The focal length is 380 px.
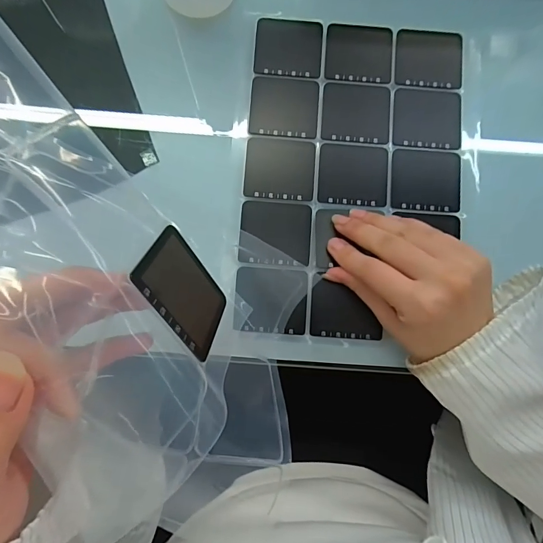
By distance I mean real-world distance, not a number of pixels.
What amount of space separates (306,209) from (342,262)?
0.187ft

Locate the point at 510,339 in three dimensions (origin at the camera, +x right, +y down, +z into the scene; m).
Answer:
(0.153, 0.044, 0.242)

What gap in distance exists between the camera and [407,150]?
309 millimetres

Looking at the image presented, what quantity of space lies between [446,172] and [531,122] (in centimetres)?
34.1

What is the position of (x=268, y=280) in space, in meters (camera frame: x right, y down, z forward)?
(-0.002, 0.007, 0.295)

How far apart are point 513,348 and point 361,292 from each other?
10.0 cm

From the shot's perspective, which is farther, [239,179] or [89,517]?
[239,179]

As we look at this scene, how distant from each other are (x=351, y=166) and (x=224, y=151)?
0.340 feet

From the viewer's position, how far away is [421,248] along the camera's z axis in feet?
0.80

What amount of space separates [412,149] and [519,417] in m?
0.21

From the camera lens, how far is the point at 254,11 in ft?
1.04

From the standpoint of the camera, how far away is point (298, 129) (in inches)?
12.19

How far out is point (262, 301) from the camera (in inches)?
11.51

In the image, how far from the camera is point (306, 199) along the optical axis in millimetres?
303

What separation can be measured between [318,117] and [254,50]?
7.9cm

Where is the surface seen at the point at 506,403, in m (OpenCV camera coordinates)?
(0.143, 0.080, 0.230)

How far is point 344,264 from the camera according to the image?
269 millimetres

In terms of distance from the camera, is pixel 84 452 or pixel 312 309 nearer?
pixel 84 452

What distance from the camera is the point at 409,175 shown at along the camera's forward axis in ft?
1.01

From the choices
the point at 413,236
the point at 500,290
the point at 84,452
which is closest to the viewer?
the point at 84,452

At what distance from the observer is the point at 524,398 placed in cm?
23.3

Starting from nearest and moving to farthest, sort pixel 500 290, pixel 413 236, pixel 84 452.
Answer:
1. pixel 84 452
2. pixel 413 236
3. pixel 500 290
